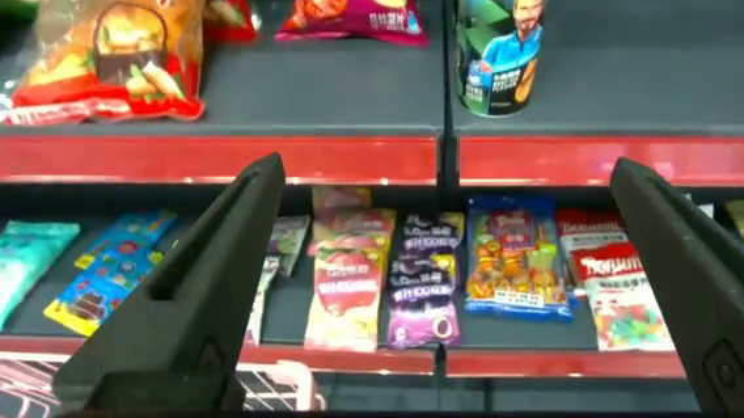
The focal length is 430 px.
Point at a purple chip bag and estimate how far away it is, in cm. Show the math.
Pixel: (423, 269)
Endpoints: (389, 279), (456, 281)
Size in the image = √((456 − 389)² + (281 − 279)²) = 67 px
True size ≈ 11.2 cm
Depth = focal length × true size / size in the image = 430 × 11.2 / 67 = 71.9 cm
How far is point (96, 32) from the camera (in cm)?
38.0
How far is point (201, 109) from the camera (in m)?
0.370
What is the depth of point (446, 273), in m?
0.721
